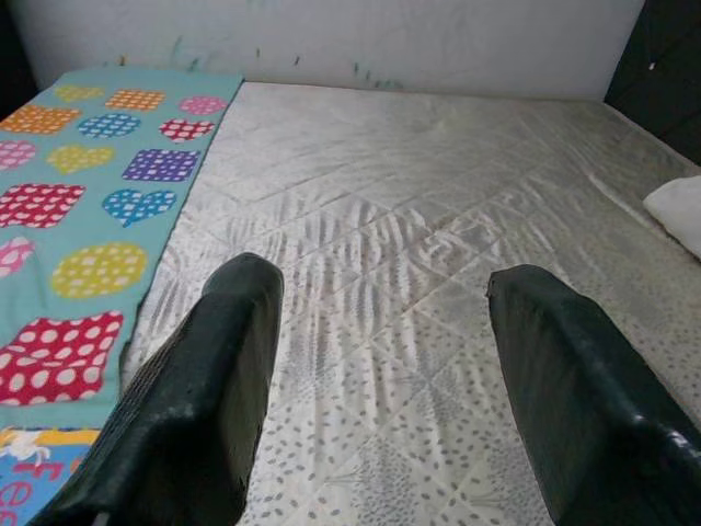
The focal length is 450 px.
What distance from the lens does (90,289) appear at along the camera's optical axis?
2.047ft

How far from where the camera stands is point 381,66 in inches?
53.72

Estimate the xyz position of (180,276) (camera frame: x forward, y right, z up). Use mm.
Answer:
(658, -249, -25)

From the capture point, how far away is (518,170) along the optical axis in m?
1.021

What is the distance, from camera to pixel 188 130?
1036 mm

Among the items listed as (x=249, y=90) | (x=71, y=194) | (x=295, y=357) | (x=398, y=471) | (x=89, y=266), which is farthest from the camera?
(x=249, y=90)

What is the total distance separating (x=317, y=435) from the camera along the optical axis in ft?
1.571

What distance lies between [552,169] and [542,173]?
40 mm

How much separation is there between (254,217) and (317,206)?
117 millimetres

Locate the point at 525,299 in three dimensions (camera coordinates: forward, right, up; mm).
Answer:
(86, 34, -8)

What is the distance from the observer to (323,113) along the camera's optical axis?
119.9 centimetres

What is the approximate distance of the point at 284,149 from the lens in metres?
1.007

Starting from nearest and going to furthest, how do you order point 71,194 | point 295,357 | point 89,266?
point 295,357 < point 89,266 < point 71,194

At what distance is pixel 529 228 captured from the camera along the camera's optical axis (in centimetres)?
83.3

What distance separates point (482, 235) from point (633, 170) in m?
0.553

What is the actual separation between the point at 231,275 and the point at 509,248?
29.82 inches

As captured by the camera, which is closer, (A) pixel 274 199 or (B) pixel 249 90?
(A) pixel 274 199

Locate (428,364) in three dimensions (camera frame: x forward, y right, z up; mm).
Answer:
(564, 100, -131)

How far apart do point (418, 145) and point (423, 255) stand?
1.449 feet

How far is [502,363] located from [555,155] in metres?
1.146

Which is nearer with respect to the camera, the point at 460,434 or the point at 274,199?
the point at 460,434

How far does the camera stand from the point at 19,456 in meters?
0.434

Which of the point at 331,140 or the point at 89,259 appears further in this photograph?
the point at 331,140
